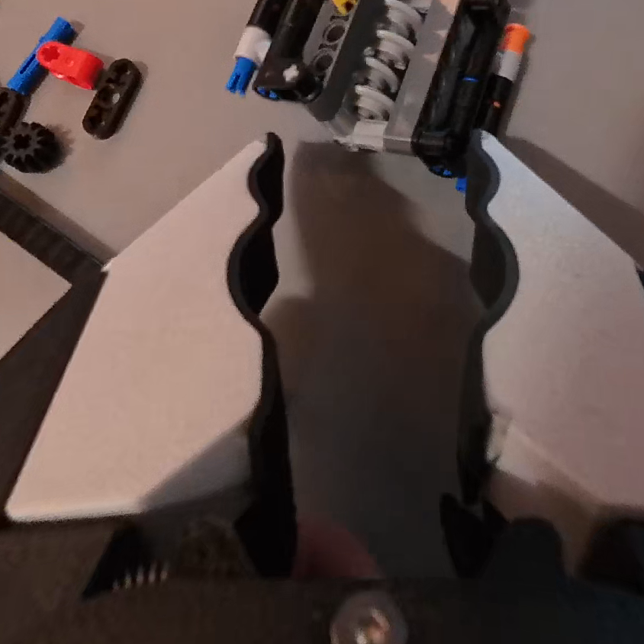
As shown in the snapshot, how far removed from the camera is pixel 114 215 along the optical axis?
0.536 ft

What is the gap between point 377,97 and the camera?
13.8 centimetres

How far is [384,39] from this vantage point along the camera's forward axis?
138 millimetres

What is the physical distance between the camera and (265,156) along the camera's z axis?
119 millimetres

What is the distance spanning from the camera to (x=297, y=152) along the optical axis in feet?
0.526

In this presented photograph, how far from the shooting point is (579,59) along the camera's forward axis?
0.509ft

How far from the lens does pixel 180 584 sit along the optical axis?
0.059 metres

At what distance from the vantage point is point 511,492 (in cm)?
7.3

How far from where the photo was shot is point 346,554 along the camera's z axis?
0.150m
